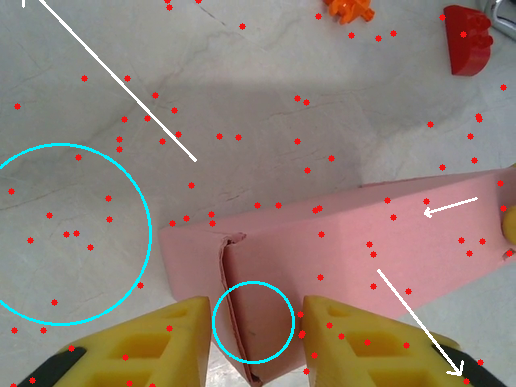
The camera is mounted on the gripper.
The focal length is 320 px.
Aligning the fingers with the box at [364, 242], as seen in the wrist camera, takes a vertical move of 1.1 centimeters up.
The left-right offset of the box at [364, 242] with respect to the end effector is 3.7 centimeters right.
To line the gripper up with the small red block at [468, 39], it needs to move 19.2 centimeters right.
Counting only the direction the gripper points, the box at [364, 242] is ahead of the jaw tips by 2.1 centimeters.
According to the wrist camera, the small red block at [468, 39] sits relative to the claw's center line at 7.4 centimeters up.
